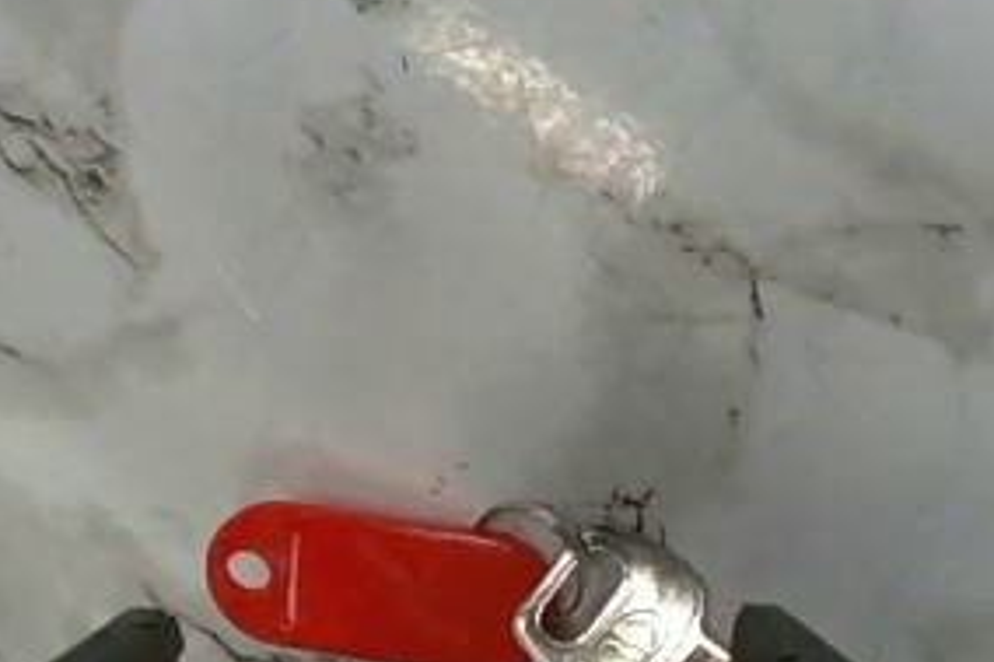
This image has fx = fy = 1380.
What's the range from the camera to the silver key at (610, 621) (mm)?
178 mm
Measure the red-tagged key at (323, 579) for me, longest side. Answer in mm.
45 mm
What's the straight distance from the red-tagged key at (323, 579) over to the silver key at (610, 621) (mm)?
40 mm
